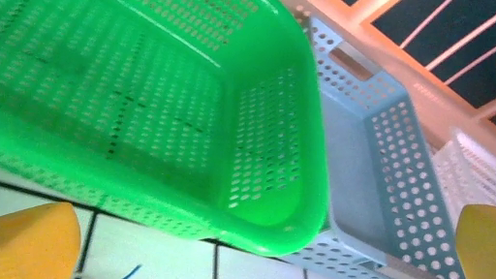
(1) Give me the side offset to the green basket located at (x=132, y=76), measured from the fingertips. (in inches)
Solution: left by 4.6
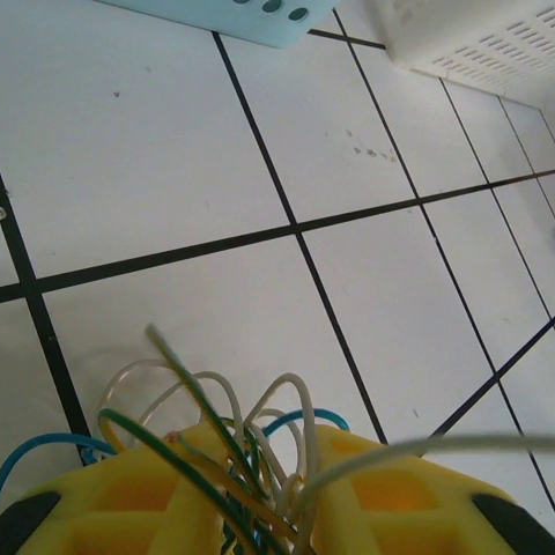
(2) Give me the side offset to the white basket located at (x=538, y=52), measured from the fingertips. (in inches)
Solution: right by 6.8
